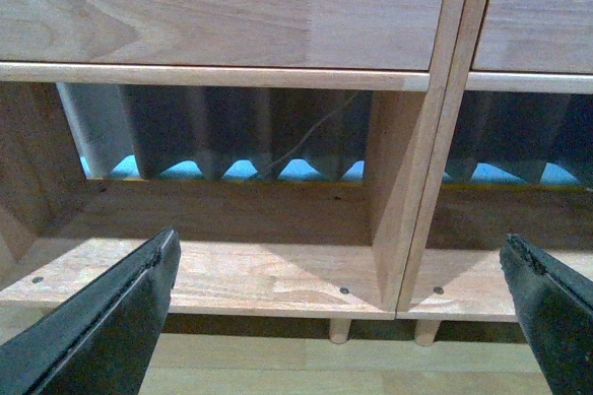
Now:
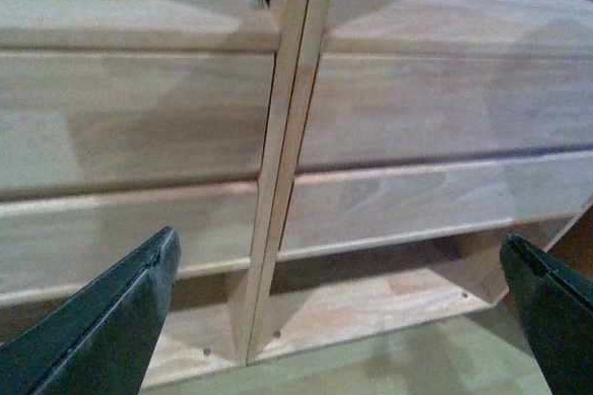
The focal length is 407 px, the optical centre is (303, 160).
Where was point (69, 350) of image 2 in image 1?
on the gripper
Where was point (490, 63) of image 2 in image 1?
out of view
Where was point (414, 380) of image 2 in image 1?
out of view
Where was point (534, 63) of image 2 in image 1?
out of view
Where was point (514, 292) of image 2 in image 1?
on the gripper
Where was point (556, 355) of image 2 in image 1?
on the gripper
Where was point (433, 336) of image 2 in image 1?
out of view
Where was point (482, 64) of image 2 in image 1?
out of view
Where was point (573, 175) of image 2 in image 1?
out of view
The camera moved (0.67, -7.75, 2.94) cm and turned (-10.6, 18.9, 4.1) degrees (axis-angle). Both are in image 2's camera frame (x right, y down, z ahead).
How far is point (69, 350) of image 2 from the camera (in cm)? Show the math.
Same point in image 1: it moves with the camera, so can't triangulate
Estimated depth ≈ 6.1 cm
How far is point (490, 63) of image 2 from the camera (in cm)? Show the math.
Same point in image 1: out of view, so can't triangulate
Estimated depth ≈ 41.1 cm
